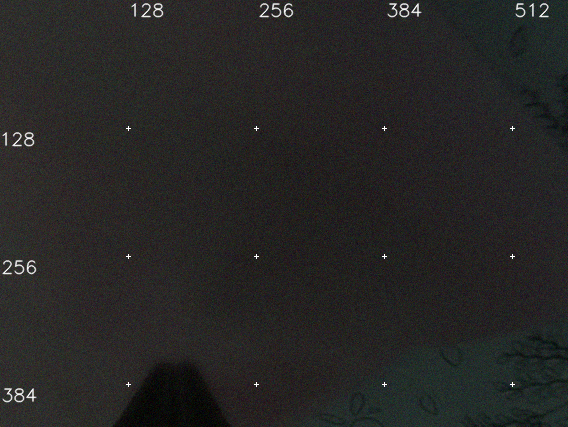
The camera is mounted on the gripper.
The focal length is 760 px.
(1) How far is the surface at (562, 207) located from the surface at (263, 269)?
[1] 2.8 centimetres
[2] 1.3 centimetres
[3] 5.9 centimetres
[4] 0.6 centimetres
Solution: 3
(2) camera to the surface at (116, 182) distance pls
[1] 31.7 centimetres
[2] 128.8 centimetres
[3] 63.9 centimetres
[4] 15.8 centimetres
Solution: 4
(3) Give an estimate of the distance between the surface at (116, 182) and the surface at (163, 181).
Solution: 1.0 centimetres
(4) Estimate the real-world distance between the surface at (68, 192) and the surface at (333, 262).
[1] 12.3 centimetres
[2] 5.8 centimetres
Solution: 2
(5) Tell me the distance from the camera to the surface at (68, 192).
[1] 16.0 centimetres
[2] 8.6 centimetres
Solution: 1
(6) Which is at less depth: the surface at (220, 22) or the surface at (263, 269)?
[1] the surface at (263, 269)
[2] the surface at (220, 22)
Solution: 2
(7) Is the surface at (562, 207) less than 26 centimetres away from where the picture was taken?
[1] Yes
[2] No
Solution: 1
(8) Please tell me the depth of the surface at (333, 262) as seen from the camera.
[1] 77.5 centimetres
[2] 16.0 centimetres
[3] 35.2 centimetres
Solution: 2
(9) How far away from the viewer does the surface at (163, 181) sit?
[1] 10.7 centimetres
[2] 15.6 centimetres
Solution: 2
